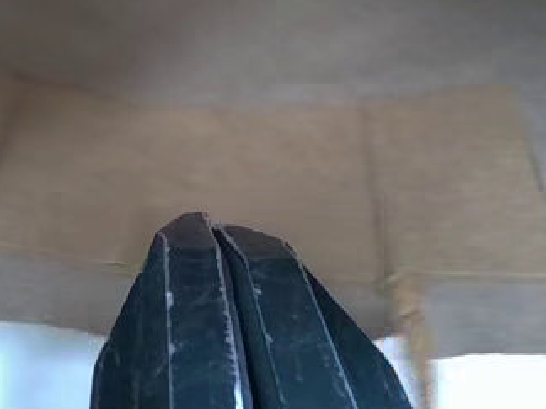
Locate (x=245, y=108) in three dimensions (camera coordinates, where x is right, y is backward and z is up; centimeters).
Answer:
(-0.6, -13.5, 2.0)

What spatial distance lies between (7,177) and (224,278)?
5.6 cm

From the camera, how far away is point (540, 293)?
107 millimetres

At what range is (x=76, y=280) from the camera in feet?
0.333

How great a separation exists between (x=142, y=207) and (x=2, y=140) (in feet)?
0.098

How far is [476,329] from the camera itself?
10.2cm

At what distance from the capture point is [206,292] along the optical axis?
72 mm

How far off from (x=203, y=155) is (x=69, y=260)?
34 millimetres

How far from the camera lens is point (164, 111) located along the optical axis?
0.132 m

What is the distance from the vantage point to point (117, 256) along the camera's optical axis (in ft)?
0.346

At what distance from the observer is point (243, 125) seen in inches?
5.18

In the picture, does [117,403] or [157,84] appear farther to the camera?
[157,84]

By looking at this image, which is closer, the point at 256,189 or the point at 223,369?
the point at 223,369

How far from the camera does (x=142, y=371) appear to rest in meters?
0.065

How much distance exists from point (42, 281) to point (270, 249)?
0.041 metres

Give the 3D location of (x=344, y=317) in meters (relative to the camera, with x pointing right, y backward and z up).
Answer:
(0.007, -0.076, -0.012)

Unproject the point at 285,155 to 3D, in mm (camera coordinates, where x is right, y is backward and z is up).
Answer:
(2, -126, 9)

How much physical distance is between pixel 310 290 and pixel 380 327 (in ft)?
0.093

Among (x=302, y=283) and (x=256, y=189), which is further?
(x=256, y=189)

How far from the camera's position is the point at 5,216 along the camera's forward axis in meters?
0.105

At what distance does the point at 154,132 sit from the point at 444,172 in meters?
0.053
